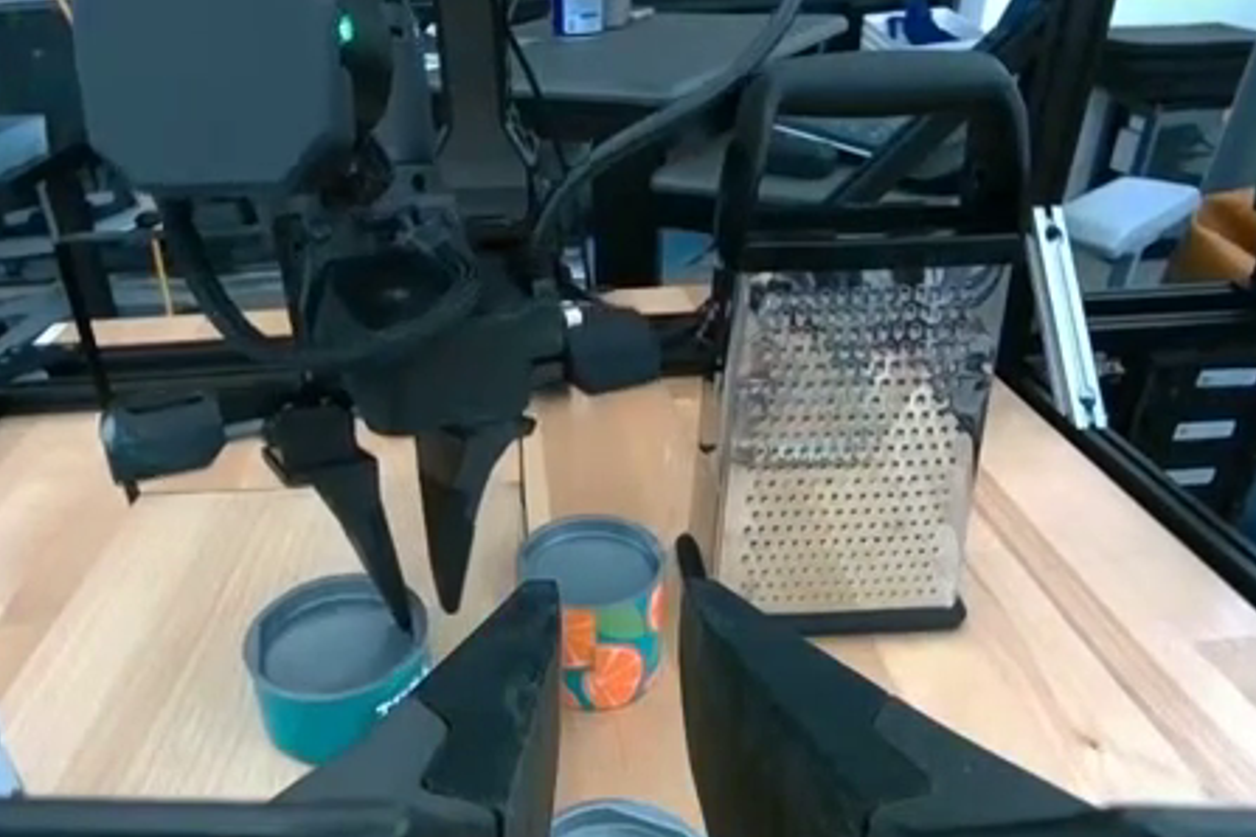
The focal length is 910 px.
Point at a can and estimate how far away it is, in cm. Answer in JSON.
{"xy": [594, 554], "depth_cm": 39.9}
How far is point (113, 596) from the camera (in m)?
0.397
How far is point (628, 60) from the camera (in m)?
0.932
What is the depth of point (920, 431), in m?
0.383
